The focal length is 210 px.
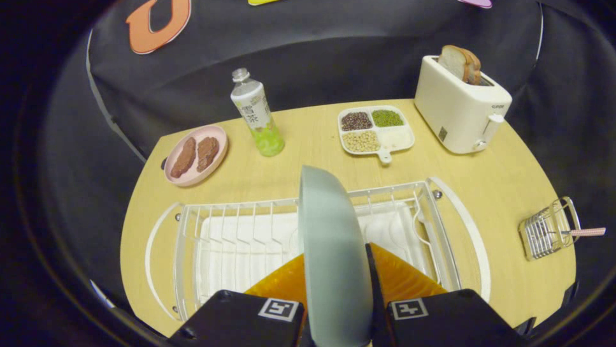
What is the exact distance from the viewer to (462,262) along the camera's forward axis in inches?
9.14

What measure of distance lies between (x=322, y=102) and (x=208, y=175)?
41.6cm

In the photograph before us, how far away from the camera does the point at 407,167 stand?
1.244 feet

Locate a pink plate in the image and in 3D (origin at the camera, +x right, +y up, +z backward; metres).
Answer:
[196,155], at (-0.307, 0.052, -0.495)

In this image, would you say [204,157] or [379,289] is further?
[204,157]

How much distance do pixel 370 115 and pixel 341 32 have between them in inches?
10.94

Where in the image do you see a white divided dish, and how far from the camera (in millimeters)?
(376, 131), 444 millimeters

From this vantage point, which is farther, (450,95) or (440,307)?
(450,95)

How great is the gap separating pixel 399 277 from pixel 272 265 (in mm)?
249

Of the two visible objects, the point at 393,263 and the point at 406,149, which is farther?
the point at 406,149

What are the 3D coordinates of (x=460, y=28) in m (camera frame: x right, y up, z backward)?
(0.417, 0.505, -0.318)

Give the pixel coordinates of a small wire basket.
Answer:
(548, 230)

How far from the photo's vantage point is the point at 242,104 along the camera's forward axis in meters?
0.34

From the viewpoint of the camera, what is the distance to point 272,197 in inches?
14.98

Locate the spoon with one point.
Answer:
[581, 232]

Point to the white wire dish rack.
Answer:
(241, 238)

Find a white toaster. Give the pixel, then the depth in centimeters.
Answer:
(460, 105), 27.5 centimeters

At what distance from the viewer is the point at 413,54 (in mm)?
441

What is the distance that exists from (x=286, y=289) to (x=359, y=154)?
35.8 centimetres

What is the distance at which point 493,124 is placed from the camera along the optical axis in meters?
0.26

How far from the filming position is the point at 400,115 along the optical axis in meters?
0.47

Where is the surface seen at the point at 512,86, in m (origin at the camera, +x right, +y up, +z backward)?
(0.807, 0.416, -0.431)

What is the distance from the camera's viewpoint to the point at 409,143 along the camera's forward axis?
41.1cm
